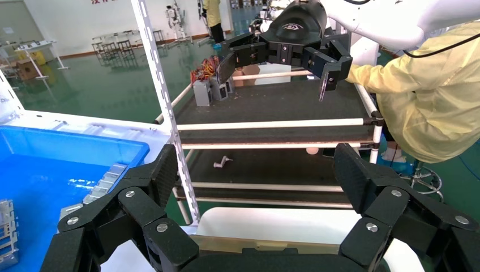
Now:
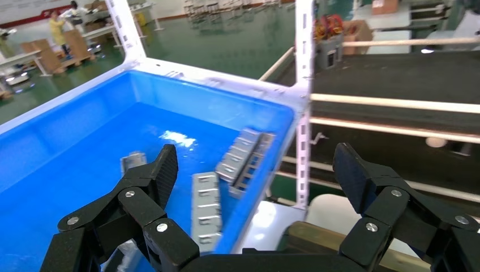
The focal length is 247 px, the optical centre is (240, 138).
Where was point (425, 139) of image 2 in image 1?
[307, 149]
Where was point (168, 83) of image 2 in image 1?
[41, 134]
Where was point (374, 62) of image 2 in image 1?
[258, 91]
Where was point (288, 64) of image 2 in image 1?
[188, 98]
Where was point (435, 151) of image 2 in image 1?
[312, 157]
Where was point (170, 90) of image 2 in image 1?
[44, 140]
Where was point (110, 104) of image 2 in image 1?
out of view
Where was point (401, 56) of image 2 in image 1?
[279, 86]
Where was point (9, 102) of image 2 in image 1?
out of view
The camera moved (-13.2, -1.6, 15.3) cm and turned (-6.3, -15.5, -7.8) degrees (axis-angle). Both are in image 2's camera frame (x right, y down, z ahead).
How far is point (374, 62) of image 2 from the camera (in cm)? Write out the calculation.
Same point in image 1: (258, 91)
Lens distortion: small
Corrected for the turn = (258, 91) rotated by (6.3, 15.5, 7.8) degrees = (339, 66)
Disparity in x = 339 − 374 = -35 px
Pixels from centre = 339 − 240 = 99 px
Depth = (focal length × move right − pixels from centre × move ahead) / disparity = (247 × (-13.2) − 99 × 15.3) / (-35) = (-3260.4 − 1514.7) / (-35) = -4775.1 / (-35) = 136.4 cm
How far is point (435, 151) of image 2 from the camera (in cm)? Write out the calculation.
Same point in image 1: (312, 157)
Lens distortion: small
Corrected for the turn = (312, 157) rotated by (6.3, 15.5, 7.8) degrees = (390, 146)
Disparity in x = 390 − 435 = -45 px
Pixels from centre = 390 − 240 = 150 px
Depth = (focal length × move right − pixels from centre × move ahead) / disparity = (247 × (-13.2) − 150 × 15.3) / (-45) = (-3260.4 − 2295) / (-45) = -5555.4 / (-45) = 123.5 cm
